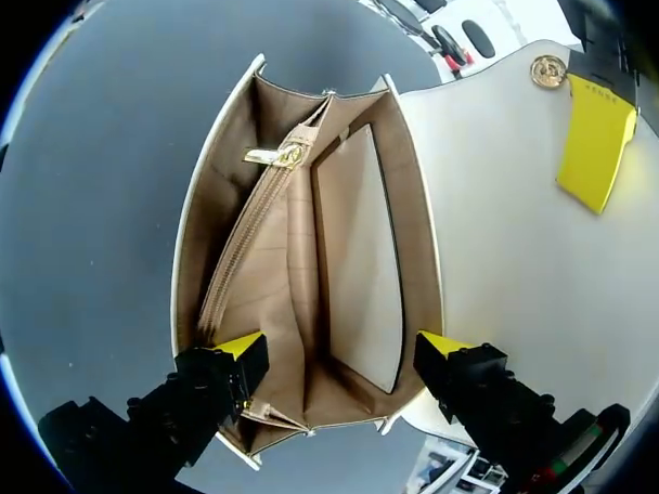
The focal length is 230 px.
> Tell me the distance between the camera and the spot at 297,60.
7.7 in
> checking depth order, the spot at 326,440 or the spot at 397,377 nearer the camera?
the spot at 397,377
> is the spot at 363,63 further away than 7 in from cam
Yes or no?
yes
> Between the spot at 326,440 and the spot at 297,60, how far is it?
17.9 in
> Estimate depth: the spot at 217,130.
2.8 in
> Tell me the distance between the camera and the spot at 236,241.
3.0 in
